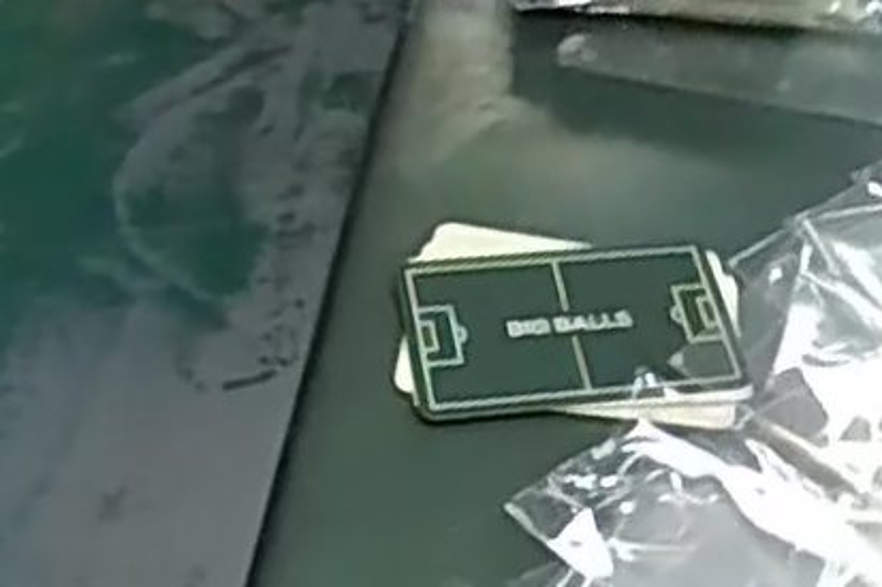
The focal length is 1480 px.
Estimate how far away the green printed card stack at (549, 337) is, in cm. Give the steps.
Edge pixels: (402, 324), (736, 328)
Physical size ≈ 8.6 cm
Size in pixels = sqrt((736 - 402)^2 + (328 - 324)^2) = 334 px
Depth = focal length * physical size / size in pixels = 1480 * 8.6 / 334 = 38.1 cm
